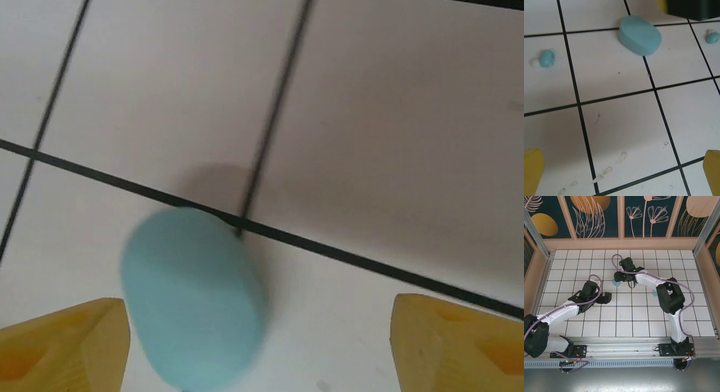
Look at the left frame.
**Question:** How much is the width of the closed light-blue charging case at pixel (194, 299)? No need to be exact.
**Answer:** 4 cm.

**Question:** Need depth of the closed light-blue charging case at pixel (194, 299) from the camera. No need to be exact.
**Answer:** 13 cm.

